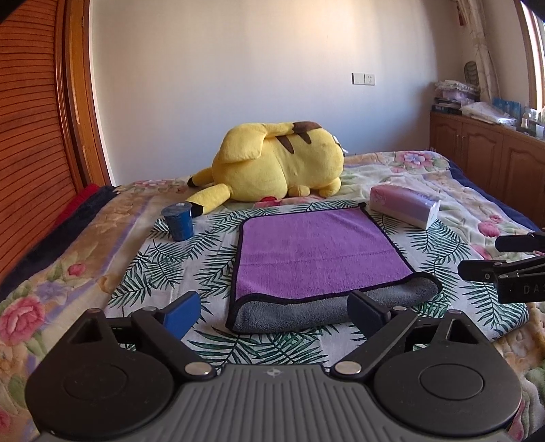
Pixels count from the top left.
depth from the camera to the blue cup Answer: From the viewpoint of this photo, the blue cup is 0.50 meters away.
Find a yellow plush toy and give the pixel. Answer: <279, 163>
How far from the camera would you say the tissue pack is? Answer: The distance between the camera and the tissue pack comes out to 0.50 meters.
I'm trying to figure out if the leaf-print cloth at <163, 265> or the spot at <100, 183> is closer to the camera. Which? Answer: Out of the leaf-print cloth at <163, 265> and the spot at <100, 183>, closest to the camera is the leaf-print cloth at <163, 265>.
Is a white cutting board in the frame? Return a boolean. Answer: false
